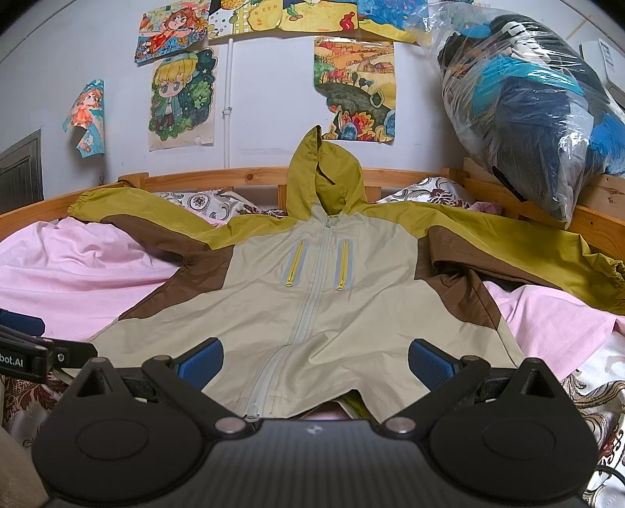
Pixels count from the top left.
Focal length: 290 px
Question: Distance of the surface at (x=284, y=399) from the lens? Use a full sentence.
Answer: The surface at (x=284, y=399) has a depth from the camera of 0.209 m.

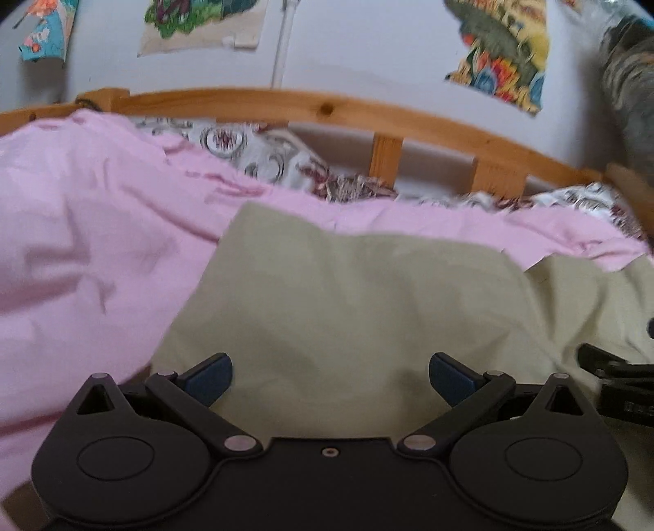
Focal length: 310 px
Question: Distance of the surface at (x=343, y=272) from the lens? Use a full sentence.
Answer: The surface at (x=343, y=272) has a depth from the camera of 0.223 m.

